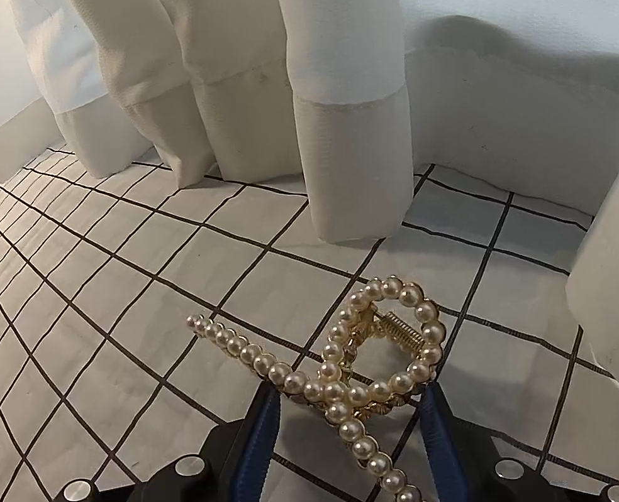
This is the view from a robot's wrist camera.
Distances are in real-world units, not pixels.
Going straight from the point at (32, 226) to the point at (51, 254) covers 6 cm.
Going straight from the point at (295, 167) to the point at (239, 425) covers 15 cm.
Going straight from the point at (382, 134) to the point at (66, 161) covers 32 cm.
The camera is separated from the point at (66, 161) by 32 cm.
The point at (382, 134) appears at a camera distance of 15 cm.
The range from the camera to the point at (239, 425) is 9 cm.
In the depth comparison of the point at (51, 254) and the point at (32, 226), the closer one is the point at (51, 254).
